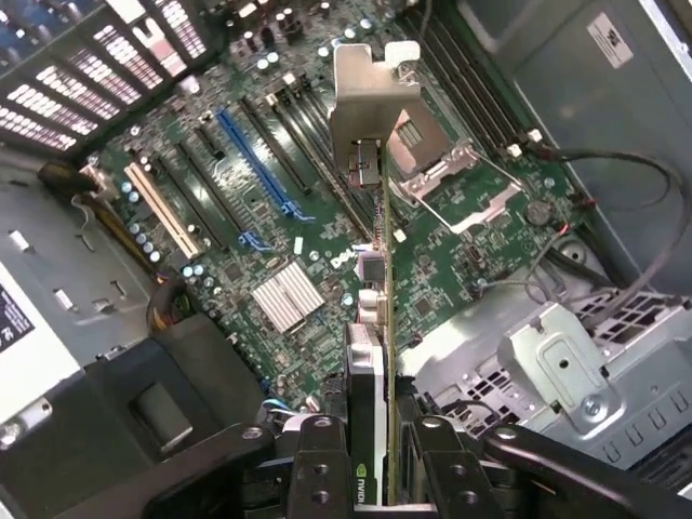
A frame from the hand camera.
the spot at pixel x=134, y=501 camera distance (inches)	3
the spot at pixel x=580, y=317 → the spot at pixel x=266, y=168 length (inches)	11
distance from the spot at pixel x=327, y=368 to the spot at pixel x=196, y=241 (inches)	6
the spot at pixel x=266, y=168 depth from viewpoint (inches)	13
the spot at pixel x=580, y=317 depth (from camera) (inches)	14
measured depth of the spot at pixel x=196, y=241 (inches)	13
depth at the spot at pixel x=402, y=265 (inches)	14
